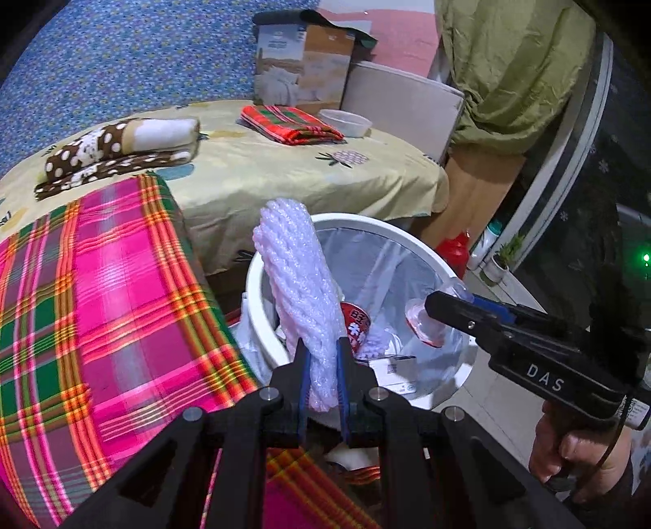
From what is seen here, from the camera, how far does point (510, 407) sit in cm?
67.8

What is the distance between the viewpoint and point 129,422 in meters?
0.109

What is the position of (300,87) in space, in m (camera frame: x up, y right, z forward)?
(0.830, -0.092, 0.845)

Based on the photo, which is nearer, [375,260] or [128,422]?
[128,422]

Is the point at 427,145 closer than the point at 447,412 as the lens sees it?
No

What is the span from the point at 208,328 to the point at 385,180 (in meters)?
0.660

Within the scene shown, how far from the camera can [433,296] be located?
152mm

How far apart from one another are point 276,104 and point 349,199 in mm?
780

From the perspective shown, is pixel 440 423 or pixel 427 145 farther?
pixel 427 145

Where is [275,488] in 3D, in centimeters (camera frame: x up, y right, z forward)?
(-12.5, -2.8, 11.1)

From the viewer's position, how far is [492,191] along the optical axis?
30.79 inches

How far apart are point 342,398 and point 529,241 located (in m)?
1.172

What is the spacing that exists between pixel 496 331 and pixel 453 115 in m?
0.989

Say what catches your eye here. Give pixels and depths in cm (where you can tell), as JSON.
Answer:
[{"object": "white trash bin", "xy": [411, 240], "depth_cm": 30.8}, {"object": "red printed cup", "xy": [358, 328], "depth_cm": 24.6}, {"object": "white foam net sleeve", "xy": [299, 293]}]

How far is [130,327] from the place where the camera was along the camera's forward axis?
0.506 feet

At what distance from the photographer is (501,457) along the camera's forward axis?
4.2 cm

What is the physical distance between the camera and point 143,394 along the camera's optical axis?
0.126 m

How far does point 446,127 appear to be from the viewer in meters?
0.762
